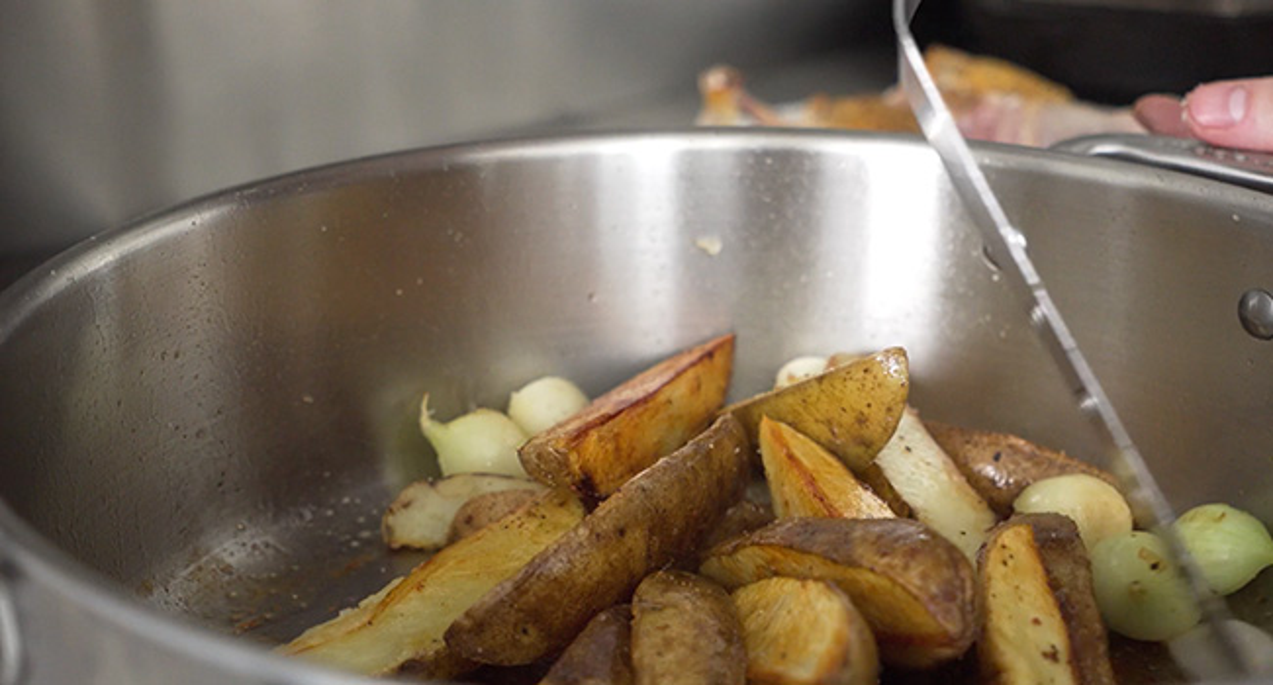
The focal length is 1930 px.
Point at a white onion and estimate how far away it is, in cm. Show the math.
Pixel: (1080, 505)
Opposite edges: (1023, 490), (1131, 519)
Span in the image = √((1131 - 1023)² + (519 - 490)²) = 112 px
Real span ≈ 2.9 cm
Depth = focal length · real span / span in the image = 1930 · 2.9 / 112 = 50.0 cm
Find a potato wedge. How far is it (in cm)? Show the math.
Pixel: (608, 552)
Opposite edges: (471, 658), (749, 447)
Span in the image = √((749 - 471)² + (658 - 447)²) = 349 px
Real span ≈ 7.7 cm
Depth = focal length · real span / span in the image = 1930 · 7.7 / 349 = 42.6 cm
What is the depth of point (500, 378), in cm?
57.6
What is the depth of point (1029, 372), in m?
0.564
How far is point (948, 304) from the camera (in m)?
0.571
